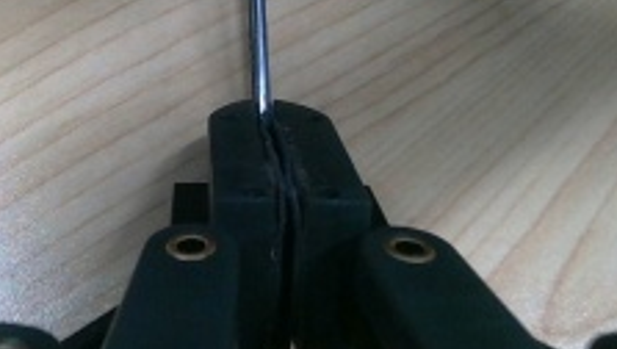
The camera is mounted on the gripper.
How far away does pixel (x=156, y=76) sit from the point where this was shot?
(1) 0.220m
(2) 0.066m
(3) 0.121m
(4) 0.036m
3
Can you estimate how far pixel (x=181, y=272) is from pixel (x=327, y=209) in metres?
0.020m
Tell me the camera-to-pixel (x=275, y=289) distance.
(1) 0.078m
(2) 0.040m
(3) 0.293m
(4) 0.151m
1
